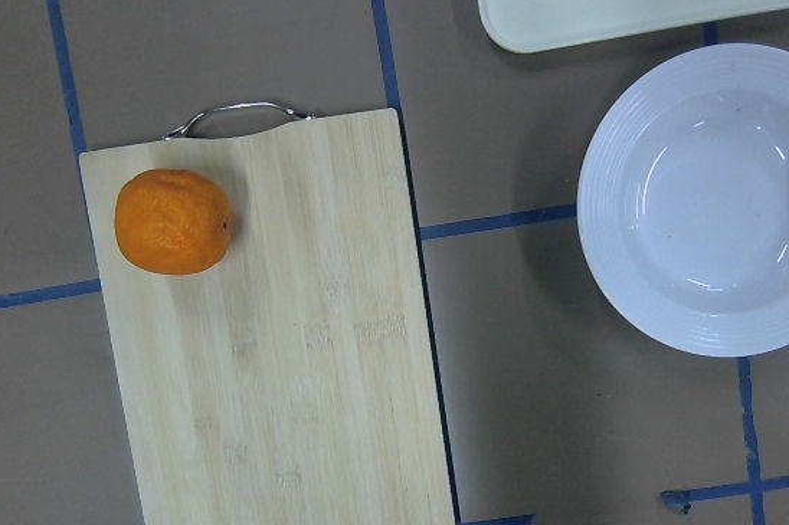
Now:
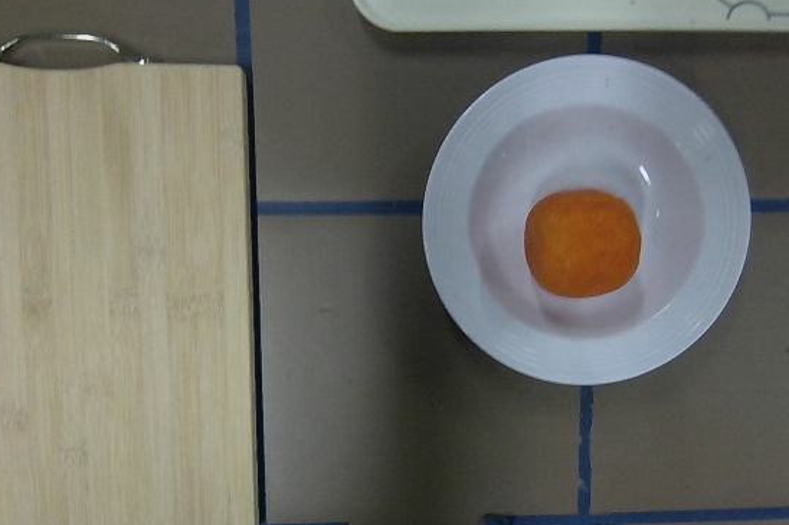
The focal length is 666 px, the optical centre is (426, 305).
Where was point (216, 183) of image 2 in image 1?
[384, 217]
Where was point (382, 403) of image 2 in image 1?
[556, 396]
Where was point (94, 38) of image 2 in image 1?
[264, 103]
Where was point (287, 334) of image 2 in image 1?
[462, 344]
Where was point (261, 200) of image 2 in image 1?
[423, 226]
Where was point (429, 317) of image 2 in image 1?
[589, 311]
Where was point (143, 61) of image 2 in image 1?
[309, 117]
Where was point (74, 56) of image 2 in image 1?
[245, 122]
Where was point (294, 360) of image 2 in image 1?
[471, 367]
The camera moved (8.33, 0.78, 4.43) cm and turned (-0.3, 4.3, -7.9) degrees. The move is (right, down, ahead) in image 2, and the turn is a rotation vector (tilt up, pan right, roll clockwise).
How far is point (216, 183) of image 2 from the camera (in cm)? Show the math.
Same point in image 1: (384, 217)
Lens distortion: small
Without the rotation = (384, 217) rotated by (0.3, -4.3, 7.9) degrees = (346, 204)
Parallax in x = 346 - 216 = 130 px
Pixels from centre = 346 - 426 = -80 px
Depth = (focal length * move right - pixels from centre * move ahead) / parallax = (666 * 8.33 - (-80) * 4.43) / 130 = (5547.78 - (-354.4)) / 130 = 5902.18 / 130 = 45.4 cm
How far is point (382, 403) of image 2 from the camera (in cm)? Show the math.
Same point in image 1: (556, 396)
Lens distortion: small
Without the rotation = (556, 396) rotated by (0.3, -4.3, 7.9) degrees = (492, 405)
Parallax in x = 492 - 382 = 110 px
Pixels from centre = 492 - 426 = 66 px
Depth = (focal length * move right - pixels from centre * move ahead) / parallax = (666 * 8.33 - 66 * 4.43) / 110 = (5547.78 - 292.38) / 110 = 5255.4 / 110 = 47.8 cm
